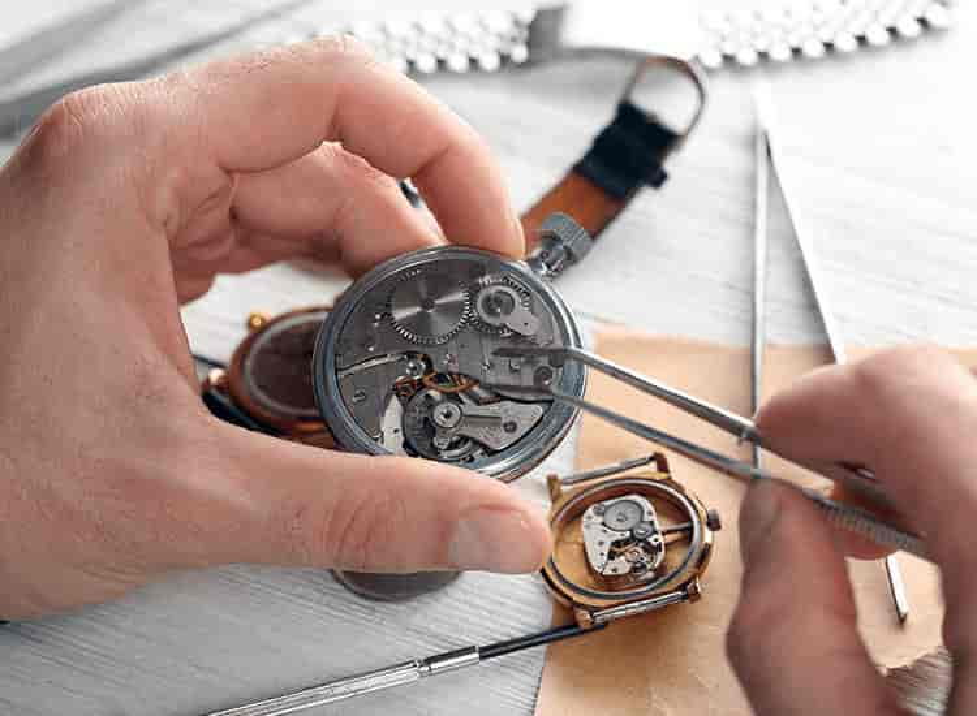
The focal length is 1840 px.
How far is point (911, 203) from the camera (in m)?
0.406
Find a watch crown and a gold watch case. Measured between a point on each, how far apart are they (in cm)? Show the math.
Watch crown: at (560, 245), depth: about 36.6 cm
Gold watch case: at (670, 527), depth: about 35.1 cm
Gap in the image plane: about 5.9 cm
Depth gap = 36.6 - 35.1 = 1.5 cm
Distance = sqrt(gap in the image plane^2 + depth gap^2) = sqrt(5.9^2 + 1.5^2) = 6.1 cm
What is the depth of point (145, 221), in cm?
32.3
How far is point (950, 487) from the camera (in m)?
0.275
